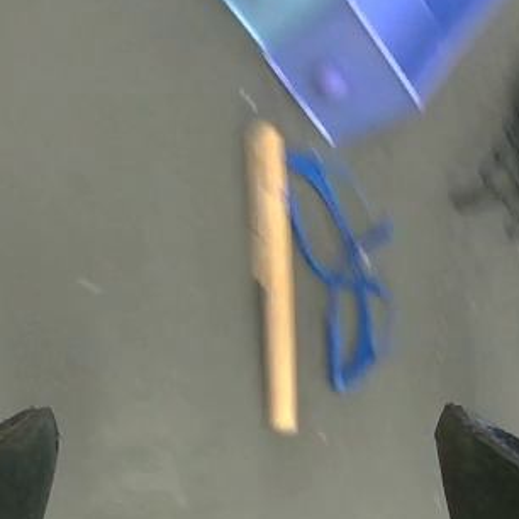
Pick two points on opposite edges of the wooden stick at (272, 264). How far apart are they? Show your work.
True span ≈ 18.4 cm
Edges: (265, 122), (282, 430)
Span in the image = √((282 - 265)² + (430 - 122)²) = 308 px
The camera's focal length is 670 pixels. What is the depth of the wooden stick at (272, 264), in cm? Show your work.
Distance from the camera = focal length × true span / span in the image = 670 × 18.4 / 308 = 40.0 cm
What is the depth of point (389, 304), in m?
0.46
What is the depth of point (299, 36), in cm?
39.3
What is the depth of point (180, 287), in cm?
36.9
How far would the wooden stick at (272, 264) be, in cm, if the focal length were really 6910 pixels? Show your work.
Distance from the camera = focal length × true span / span in the image = 6910 × 18.4 / 308 = 412.8 cm
